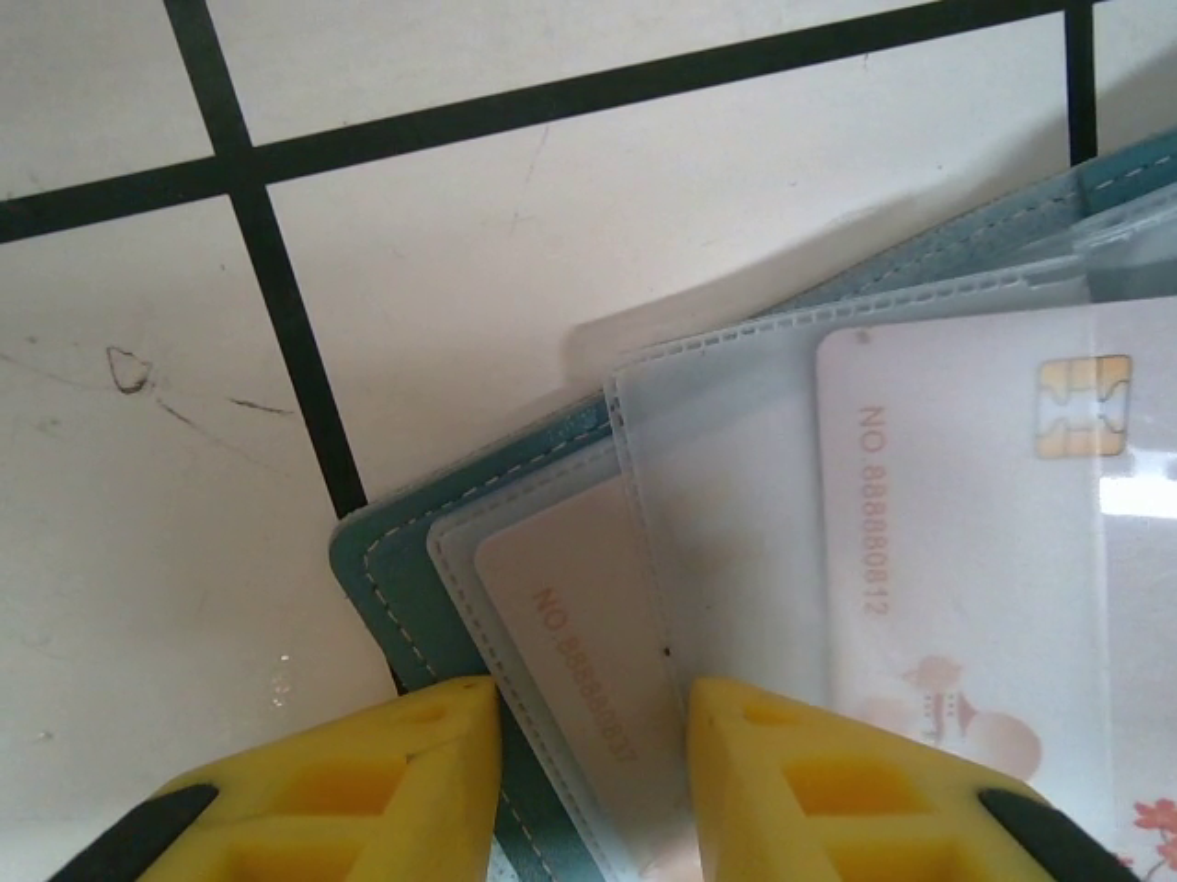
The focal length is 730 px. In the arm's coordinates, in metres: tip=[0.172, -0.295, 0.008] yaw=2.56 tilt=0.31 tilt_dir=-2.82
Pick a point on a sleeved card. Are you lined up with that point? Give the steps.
Sleeved card: at (572, 627)
Going straight down, the gripper lands at: (595, 710)
Offset right in the picture: about -0.004 m
Offset up in the picture: about 0.013 m
Picture right, in the arm's axes = (cos(yaw), sin(yaw)) = (cos(2.56), sin(2.56)) = (-0.836, 0.549)
Picture up, in the arm's axes = (-sin(yaw), cos(yaw)) = (-0.549, -0.836)
Move = offset right * picture right + offset up * picture up = -0.004 * (-0.836, 0.549) + 0.013 * (-0.549, -0.836) = (-0.004, -0.013) m
New position = tip + move = (0.172, -0.295) + (-0.004, -0.013) = (0.168, -0.308) m
Distance to move = sqrt((-0.004)^2 + (-0.013)^2) = 0.014 m
Lined up (within 0.02 m)? 0.014 < 0.02, so yes
